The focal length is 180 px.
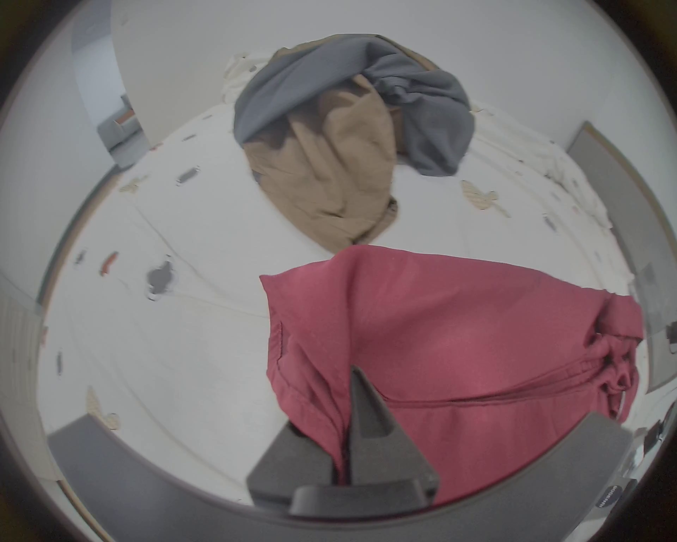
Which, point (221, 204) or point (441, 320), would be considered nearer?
point (441, 320)

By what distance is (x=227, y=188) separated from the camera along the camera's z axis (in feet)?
0.60

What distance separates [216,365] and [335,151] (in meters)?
0.22

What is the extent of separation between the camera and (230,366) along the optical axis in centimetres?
10.1

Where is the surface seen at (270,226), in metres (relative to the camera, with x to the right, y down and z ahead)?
(-0.061, -0.041, 0.156)

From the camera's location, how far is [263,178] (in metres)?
0.16

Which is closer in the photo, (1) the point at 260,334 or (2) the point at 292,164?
(1) the point at 260,334

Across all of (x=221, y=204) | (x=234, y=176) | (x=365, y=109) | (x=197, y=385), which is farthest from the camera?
(x=234, y=176)

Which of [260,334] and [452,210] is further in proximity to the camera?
[452,210]

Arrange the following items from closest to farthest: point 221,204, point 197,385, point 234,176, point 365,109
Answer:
point 197,385 → point 365,109 → point 221,204 → point 234,176

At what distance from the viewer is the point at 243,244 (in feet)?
0.48

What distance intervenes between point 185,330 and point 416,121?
29.4 centimetres

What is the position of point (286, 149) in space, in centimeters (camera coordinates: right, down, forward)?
(-6.0, -14.1, 18.2)

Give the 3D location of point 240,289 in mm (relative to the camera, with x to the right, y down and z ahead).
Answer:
(-73, 13, 126)

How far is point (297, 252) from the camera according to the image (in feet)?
0.47

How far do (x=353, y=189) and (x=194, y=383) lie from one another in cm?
20.4

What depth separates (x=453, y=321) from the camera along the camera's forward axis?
113 millimetres

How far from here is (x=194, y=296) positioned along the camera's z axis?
12.1 centimetres

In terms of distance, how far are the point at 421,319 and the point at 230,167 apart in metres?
0.28

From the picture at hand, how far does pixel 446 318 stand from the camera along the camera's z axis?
113 mm

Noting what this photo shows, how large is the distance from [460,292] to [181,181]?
0.36 m

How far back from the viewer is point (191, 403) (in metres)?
0.09

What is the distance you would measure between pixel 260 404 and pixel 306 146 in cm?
22.5
